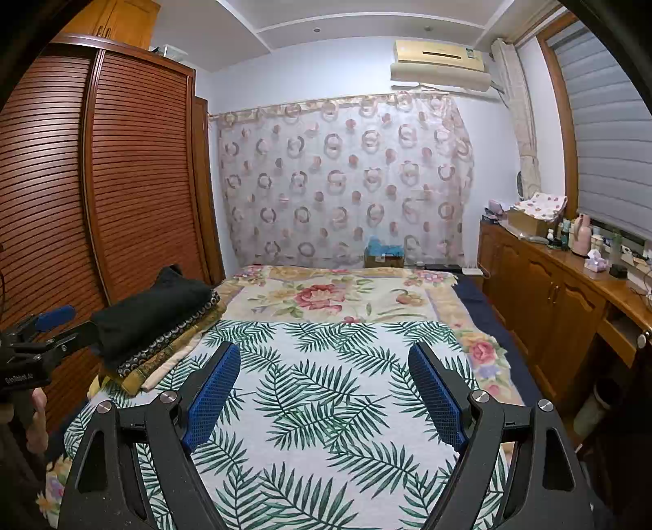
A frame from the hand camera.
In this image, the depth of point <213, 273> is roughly 1.44 metres.
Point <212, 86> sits 1.76 metres from the camera.
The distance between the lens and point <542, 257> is 1.03 metres.
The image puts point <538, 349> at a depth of 1.01 metres.
